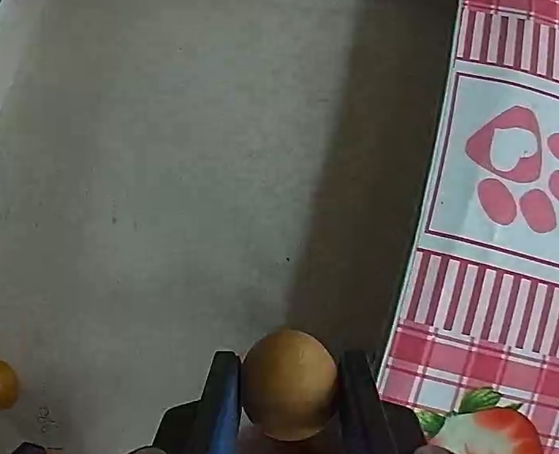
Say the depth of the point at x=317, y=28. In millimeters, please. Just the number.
178
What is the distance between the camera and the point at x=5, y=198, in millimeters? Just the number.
203
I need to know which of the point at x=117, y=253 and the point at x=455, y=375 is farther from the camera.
point at x=117, y=253
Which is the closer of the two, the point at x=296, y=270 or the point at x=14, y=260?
point at x=296, y=270
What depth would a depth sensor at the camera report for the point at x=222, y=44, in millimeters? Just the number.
187
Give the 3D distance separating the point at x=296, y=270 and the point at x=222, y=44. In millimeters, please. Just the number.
95
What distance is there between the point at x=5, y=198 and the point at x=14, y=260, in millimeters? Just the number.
31
